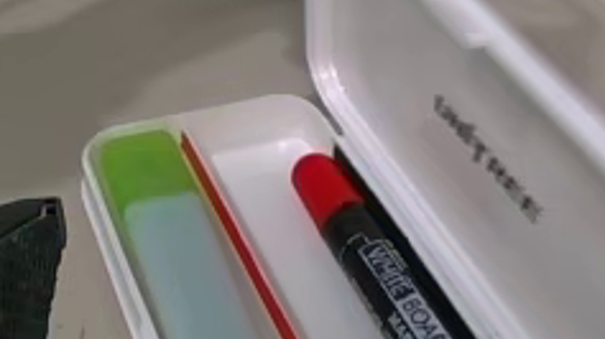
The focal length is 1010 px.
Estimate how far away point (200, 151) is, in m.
0.359
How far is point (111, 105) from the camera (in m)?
0.391
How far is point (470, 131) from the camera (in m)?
0.287
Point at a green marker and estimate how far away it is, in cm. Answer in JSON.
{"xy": [208, 332], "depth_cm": 29.7}
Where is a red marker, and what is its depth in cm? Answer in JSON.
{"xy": [425, 332], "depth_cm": 28.4}
